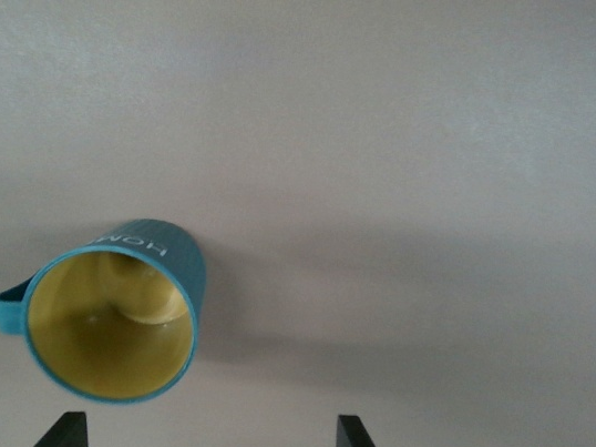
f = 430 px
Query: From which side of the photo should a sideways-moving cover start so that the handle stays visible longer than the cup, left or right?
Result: right
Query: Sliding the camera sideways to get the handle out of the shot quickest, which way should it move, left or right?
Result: right
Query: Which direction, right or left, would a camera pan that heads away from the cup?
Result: right
